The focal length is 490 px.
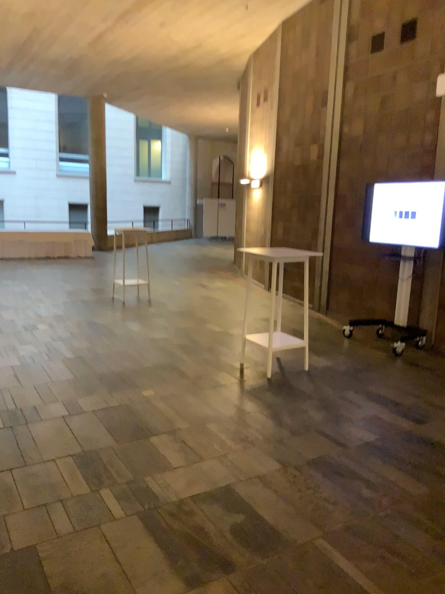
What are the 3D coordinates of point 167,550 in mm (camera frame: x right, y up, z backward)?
(-252, -1192, -2248)

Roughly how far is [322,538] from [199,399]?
179 centimetres

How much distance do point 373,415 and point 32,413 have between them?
2.56 meters

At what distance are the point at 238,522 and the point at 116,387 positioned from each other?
6.55ft

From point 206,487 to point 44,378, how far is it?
215cm

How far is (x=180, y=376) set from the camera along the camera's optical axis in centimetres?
449

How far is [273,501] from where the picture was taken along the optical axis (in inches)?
104

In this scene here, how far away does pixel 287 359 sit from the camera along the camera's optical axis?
4816 mm

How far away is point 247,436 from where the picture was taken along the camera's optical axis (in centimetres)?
338

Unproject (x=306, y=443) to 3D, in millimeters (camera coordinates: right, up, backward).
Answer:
(569, -1029, -3297)

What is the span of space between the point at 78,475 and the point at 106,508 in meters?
0.37

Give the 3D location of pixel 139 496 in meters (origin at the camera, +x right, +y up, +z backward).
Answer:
(-0.45, -1.11, -2.64)

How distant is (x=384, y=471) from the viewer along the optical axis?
297 centimetres

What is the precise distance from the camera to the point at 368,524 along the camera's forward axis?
2473 millimetres

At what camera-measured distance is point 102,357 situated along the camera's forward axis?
4.89 metres

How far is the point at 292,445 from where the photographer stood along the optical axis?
3.26 metres

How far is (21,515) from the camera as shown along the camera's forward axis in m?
2.47
